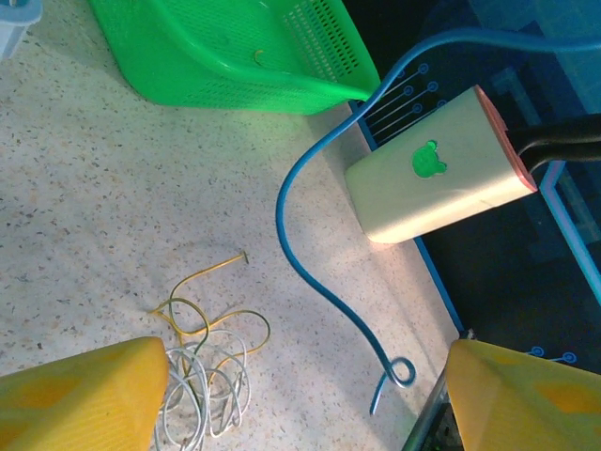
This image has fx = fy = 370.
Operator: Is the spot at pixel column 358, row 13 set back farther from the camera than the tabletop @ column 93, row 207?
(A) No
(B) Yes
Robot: B
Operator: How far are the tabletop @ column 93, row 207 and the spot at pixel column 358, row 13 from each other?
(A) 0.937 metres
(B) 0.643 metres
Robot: B
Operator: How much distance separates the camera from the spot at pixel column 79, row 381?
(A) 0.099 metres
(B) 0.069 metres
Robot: B
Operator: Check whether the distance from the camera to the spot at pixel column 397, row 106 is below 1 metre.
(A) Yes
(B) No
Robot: A
